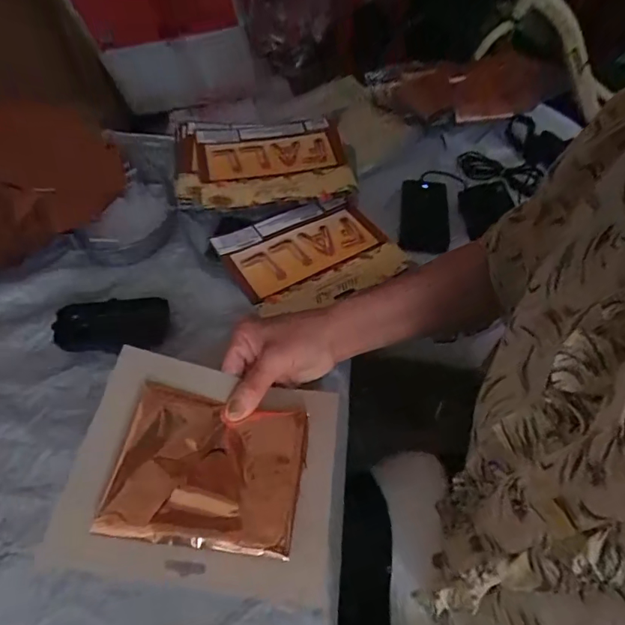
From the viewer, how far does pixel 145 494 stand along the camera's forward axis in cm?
32.5

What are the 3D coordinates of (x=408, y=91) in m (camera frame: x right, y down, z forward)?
(0.186, -0.429, 0.888)

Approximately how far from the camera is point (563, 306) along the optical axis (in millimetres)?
297

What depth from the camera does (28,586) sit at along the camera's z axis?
34.9 cm

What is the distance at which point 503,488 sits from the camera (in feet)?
0.986

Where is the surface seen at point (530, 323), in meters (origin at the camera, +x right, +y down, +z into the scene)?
(0.152, 0.008, 0.319)

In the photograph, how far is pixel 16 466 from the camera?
400 mm

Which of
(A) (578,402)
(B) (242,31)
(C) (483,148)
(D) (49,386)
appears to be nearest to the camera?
(A) (578,402)

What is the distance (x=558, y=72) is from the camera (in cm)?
134.7

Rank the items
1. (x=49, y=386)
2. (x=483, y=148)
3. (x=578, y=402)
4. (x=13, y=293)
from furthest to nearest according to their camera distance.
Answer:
(x=483, y=148) > (x=13, y=293) > (x=49, y=386) > (x=578, y=402)

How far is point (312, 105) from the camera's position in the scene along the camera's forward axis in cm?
91.5

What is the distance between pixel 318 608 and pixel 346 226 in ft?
1.358

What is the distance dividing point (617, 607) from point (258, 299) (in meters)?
0.388

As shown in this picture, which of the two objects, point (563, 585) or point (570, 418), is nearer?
point (563, 585)

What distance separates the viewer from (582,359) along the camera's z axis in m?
0.252

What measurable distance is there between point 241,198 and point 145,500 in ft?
1.225

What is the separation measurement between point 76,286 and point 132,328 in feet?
0.330

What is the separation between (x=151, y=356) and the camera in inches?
15.32

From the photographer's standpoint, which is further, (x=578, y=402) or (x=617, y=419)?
(x=578, y=402)

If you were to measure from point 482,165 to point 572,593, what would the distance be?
0.759m

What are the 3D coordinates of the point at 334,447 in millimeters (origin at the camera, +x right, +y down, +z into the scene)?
(19, 117, 397)

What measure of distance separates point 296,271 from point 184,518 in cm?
29.4

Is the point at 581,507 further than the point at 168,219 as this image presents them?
No
